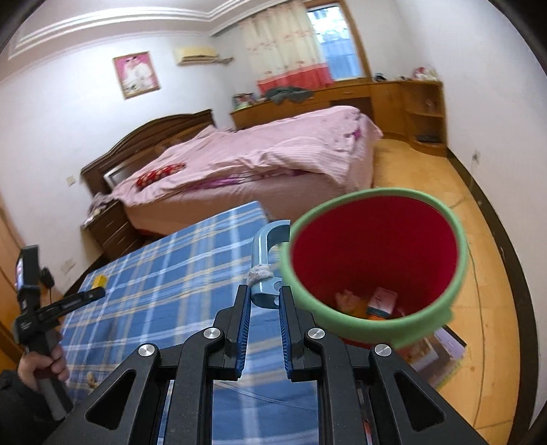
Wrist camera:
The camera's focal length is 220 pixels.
Camera distance of the surface at x=433, y=318? Round it. -> 15 centimeters
Looking at this photo, what's the depth of the surface at x=322, y=312? Round it. -> 19 centimeters
What's the camera depth reading for the surface at x=311, y=57? Round it. -> 251 centimeters
How far away does the surface at x=105, y=164 sit from the point where this was shot? Round it. -> 167 centimeters
Please tell me the depth of the surface at x=404, y=271 as seen from the camera. Round it. -> 35 centimeters
Report the depth value at the surface at x=229, y=231. Round it. -> 41 centimeters
how far away is the surface at x=94, y=346 from the camera in this shot
Round it. -> 23 centimeters
